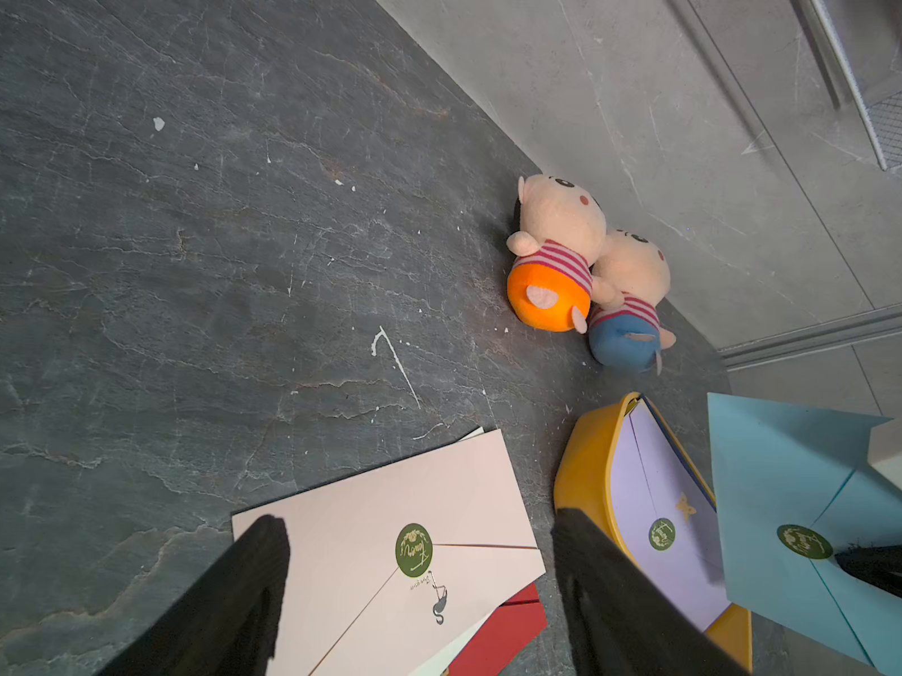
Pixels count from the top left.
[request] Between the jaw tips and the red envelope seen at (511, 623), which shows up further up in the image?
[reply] the jaw tips
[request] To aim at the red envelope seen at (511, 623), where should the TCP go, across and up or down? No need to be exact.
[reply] right 70 mm, down 235 mm
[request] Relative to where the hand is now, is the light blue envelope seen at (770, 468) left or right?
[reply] right
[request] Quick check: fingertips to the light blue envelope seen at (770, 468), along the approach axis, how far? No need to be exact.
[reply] 153 mm
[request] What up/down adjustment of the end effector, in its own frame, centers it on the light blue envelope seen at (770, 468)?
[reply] down 140 mm
